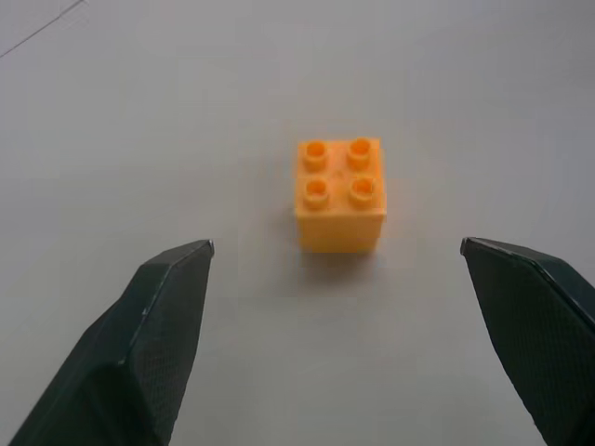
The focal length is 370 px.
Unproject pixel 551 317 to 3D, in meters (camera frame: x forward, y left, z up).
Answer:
(0.065, -0.046, -0.017)

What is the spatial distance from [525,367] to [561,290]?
1.8cm

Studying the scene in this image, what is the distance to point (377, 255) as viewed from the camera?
145 mm

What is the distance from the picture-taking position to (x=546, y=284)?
2.64 inches

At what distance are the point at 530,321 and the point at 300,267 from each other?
8.9cm

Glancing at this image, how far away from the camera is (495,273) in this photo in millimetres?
83

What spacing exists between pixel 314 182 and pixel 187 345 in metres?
0.074

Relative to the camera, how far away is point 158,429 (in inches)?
2.47

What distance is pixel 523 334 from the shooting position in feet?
0.238

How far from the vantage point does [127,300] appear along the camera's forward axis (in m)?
0.063

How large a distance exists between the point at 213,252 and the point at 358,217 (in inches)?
2.08

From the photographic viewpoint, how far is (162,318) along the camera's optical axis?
0.065 metres

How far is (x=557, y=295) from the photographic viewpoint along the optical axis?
65mm

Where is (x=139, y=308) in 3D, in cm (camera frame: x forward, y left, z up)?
(6.1, 2.6, -1.4)

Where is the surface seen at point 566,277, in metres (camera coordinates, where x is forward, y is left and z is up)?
(0.068, -0.050, -0.010)

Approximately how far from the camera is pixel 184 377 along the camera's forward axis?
0.246ft
